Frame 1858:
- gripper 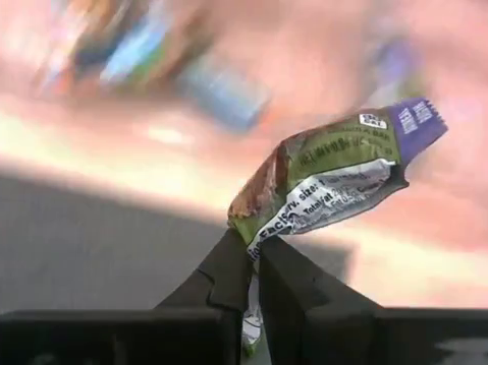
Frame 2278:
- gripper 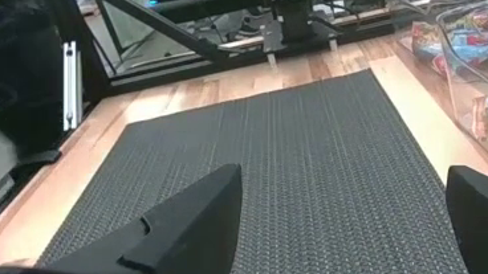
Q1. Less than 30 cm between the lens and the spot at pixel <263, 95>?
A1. no

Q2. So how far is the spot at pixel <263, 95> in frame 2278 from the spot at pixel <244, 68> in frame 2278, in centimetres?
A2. 14 cm

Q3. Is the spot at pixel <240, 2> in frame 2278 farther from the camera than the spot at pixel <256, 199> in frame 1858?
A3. yes

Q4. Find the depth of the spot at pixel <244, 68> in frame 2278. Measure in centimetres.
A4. 74 cm

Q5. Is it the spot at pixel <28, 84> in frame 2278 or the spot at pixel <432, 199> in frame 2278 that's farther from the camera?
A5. the spot at pixel <28, 84> in frame 2278

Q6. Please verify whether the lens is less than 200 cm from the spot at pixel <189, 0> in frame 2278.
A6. yes

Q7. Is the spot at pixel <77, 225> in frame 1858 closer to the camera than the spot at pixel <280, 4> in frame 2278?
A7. yes

